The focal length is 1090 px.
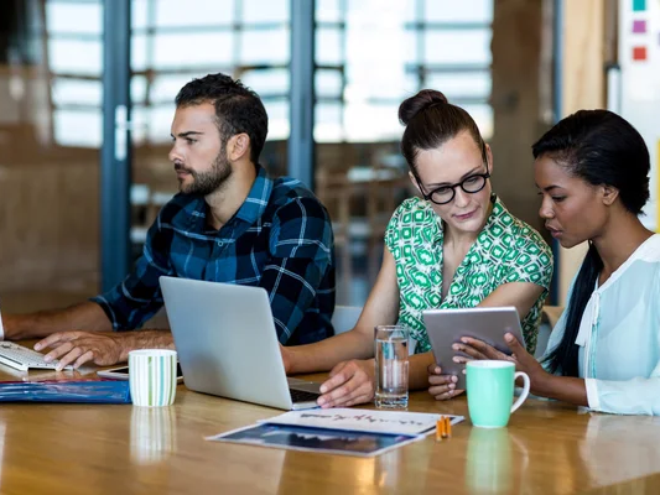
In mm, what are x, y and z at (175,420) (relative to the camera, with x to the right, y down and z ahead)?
(-230, 256, 1613)

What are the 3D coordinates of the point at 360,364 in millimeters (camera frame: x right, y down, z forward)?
(50, 190, 1760)

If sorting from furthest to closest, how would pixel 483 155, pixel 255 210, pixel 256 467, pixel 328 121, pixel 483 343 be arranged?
pixel 328 121, pixel 255 210, pixel 483 155, pixel 483 343, pixel 256 467

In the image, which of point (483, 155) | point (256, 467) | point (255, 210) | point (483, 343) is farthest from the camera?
point (255, 210)

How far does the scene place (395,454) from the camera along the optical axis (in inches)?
54.1

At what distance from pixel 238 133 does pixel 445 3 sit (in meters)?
2.51

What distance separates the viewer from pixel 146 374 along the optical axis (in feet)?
5.59

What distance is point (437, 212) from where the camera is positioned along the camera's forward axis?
6.78ft

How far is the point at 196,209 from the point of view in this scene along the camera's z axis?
2.68 metres

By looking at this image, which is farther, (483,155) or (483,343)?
(483,155)

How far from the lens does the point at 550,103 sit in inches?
191

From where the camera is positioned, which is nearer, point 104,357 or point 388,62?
point 104,357

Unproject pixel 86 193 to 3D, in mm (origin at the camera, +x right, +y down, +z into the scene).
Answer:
(-1208, -267, 5389)

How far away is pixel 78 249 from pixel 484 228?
3.67 meters

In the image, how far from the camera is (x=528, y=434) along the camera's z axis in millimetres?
1500

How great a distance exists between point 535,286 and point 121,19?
3592mm

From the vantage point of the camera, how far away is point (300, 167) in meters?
4.96

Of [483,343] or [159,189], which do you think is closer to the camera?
[483,343]

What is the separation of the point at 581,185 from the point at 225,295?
26.4 inches

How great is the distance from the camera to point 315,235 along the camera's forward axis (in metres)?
2.46

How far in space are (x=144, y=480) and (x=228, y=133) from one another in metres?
1.52

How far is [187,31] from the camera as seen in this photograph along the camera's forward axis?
17.4 ft

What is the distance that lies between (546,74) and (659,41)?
73 cm
